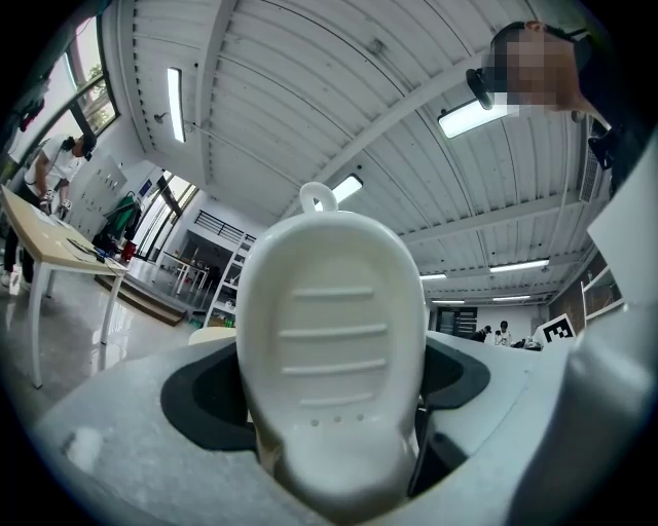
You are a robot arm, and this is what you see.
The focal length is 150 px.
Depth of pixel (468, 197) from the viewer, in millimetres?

about 1558 mm

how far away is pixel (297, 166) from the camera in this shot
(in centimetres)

about 204.4 cm

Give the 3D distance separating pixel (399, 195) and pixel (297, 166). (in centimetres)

about 152.3 cm

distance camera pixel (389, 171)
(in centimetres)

about 170.8 cm

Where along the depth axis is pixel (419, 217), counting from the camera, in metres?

about 2.245 m

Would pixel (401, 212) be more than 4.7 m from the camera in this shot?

no

